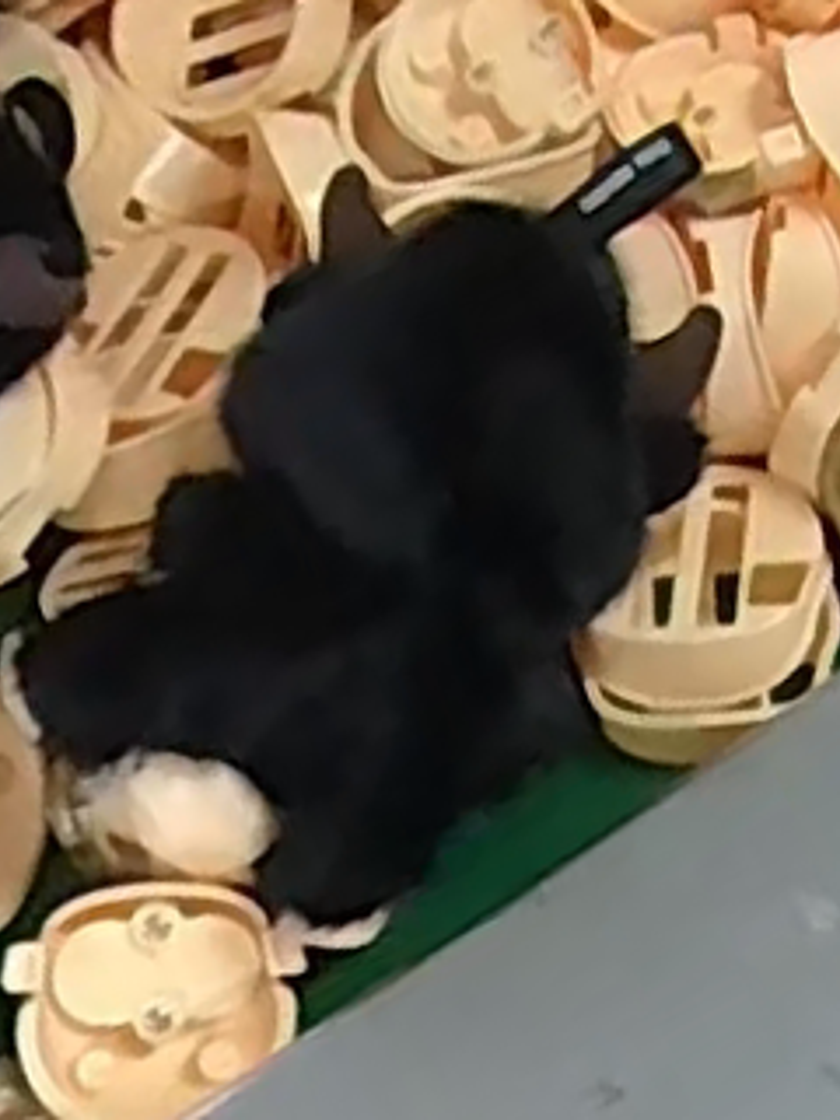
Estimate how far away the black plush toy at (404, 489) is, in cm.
38.1
